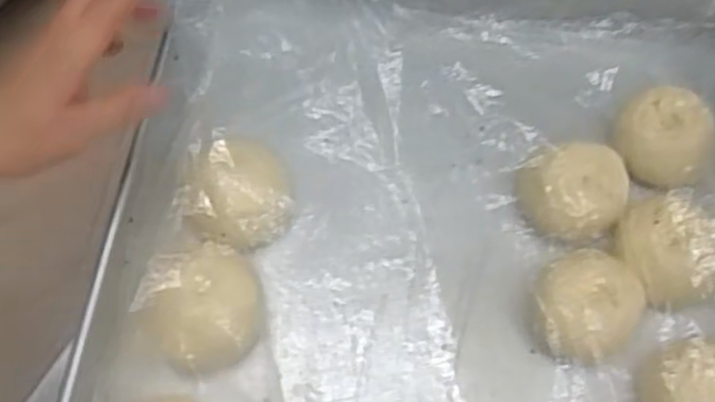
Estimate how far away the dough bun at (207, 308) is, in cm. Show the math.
Endpoints: (206, 242), (205, 373)
Physical span: about 7.5 cm
Span in pixels = sqrt((206 - 205)^2 + (373 - 242)^2) = 131 px
Focal length: about 800 px
Depth = focal length * physical span / span in pixels = 800 * 7.5 / 131 = 45.8 cm
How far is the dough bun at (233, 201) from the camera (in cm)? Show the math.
Endpoints: (240, 138), (241, 250)
Physical span: about 6.8 cm
Span in pixels = sqrt((241 - 240)^2 + (250 - 138)^2) = 112 px
Depth = focal length * physical span / span in pixels = 800 * 6.8 / 112 = 48.6 cm
